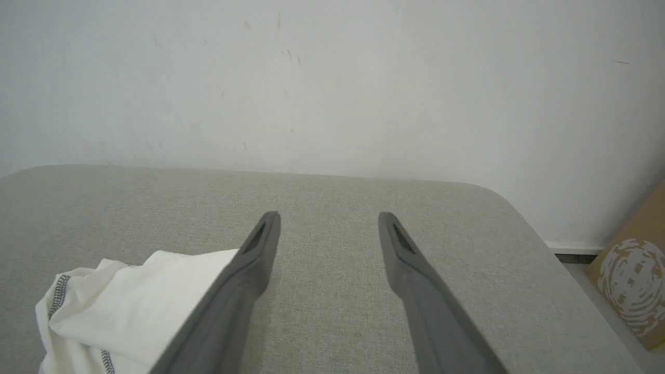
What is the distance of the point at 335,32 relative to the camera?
0.490 metres

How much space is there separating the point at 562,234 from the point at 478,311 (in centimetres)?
68.5

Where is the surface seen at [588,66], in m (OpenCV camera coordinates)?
(0.520, -0.242, 0.487)

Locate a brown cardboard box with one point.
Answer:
(630, 275)

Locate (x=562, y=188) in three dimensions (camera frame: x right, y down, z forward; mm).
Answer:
(600, 6, 645)

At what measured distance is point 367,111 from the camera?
57.3 centimetres

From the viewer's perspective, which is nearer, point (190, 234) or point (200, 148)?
point (190, 234)

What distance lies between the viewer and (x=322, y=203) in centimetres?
41.9

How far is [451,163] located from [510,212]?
0.697 ft

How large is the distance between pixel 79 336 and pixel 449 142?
2.213ft

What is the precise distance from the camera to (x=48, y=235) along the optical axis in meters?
0.339

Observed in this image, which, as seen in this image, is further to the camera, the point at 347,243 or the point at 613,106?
the point at 613,106

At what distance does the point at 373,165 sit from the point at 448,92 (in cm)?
23.1

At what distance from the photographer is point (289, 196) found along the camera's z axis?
43.6 centimetres

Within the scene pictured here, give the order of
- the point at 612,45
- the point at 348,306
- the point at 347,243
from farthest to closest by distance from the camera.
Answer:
the point at 612,45 > the point at 347,243 > the point at 348,306

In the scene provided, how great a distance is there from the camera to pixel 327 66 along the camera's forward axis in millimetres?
525

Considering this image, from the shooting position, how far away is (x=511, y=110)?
54.9cm

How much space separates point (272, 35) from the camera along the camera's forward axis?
500mm

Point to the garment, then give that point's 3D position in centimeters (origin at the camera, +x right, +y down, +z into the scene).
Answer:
(134, 301), at (-18.2, 10.7, 23.2)
